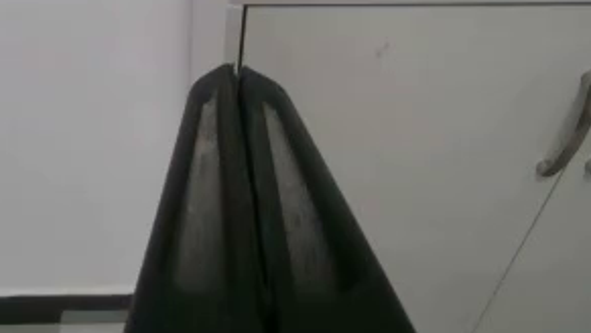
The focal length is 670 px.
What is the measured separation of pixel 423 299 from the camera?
22.12 inches

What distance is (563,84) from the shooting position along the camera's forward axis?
1.361 feet

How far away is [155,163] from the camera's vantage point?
0.731 m

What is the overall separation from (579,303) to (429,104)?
0.294 m

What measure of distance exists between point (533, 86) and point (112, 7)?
0.371 m

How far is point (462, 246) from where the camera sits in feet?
1.694

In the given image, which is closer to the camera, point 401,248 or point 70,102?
point 401,248

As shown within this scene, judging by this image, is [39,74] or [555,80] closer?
[555,80]

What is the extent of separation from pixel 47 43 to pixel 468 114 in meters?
0.400

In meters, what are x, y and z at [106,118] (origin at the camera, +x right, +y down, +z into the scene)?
(-0.203, -0.051, 0.683)

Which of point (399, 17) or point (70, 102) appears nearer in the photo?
point (399, 17)

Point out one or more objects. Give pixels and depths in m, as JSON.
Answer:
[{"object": "cabinet", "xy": [451, 130], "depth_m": 0.422}]

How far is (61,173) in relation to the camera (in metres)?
0.726

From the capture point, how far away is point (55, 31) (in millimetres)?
597

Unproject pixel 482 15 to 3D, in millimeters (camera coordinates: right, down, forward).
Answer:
(96, -80, 363)

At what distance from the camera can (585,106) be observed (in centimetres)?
42.3

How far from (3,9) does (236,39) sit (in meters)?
0.347

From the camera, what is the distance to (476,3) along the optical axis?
1.176 ft
